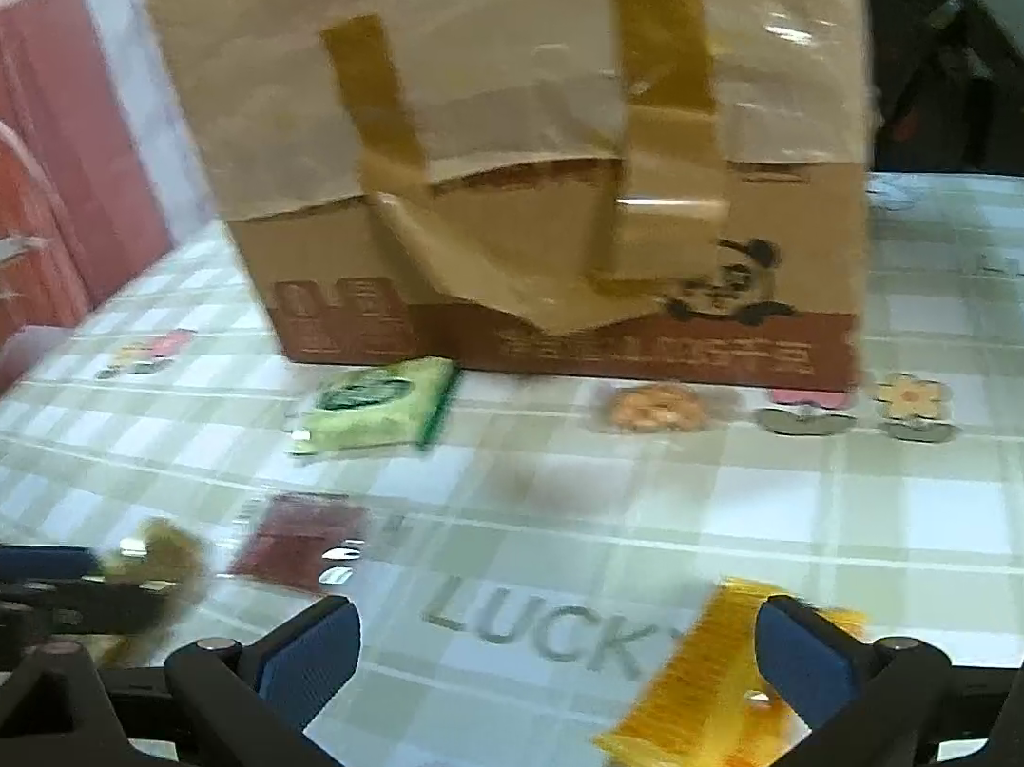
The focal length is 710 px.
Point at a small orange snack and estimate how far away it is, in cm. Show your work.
Pixel: (643, 409)
Edges: (607, 410), (704, 406)
Size in pixels = √((704 − 607)² + (410 − 406)²) = 97 px
Actual size ≈ 3.8 cm
Distance = focal length × actual size / size in pixels = 710 × 3.8 / 97 = 27.8 cm
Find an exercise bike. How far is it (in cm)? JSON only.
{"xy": [1023, 130], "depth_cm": 91.1}
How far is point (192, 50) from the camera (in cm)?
24.0
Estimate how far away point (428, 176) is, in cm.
24.5
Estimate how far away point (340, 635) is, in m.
0.11
